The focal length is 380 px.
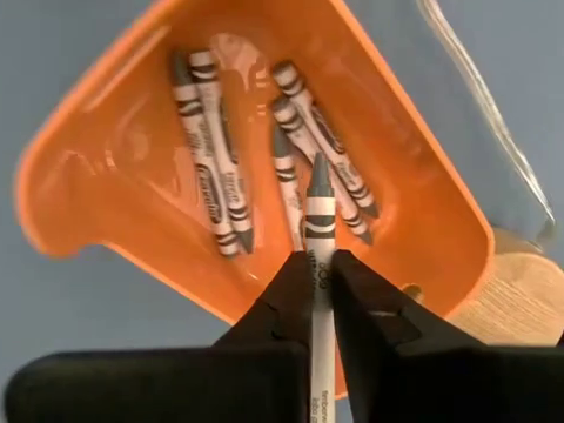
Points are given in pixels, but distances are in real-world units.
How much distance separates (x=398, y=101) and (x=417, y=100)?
0.075 metres

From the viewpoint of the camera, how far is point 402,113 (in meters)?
0.118

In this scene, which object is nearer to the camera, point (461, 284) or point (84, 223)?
point (84, 223)

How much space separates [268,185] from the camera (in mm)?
175

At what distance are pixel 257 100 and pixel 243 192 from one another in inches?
1.56

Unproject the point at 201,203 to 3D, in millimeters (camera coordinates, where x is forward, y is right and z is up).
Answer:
(171, -36, 3)

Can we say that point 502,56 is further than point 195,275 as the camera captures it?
Yes

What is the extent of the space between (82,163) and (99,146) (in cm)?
1.5

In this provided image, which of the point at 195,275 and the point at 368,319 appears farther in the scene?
the point at 195,275

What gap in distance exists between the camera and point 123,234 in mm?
138

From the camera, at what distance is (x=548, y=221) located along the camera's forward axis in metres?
0.238

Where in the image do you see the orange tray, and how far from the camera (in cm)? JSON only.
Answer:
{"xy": [73, 201], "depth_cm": 12.1}

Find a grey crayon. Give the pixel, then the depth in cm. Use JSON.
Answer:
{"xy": [319, 217], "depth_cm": 10.1}

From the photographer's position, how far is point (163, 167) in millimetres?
160

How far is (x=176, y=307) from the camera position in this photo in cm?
19.2

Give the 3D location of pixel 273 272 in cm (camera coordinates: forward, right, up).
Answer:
(19.5, -0.4, -3.1)

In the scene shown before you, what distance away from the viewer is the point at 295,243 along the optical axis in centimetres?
19.0

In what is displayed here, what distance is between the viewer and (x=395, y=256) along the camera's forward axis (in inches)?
7.53

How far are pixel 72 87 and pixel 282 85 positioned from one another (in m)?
0.078
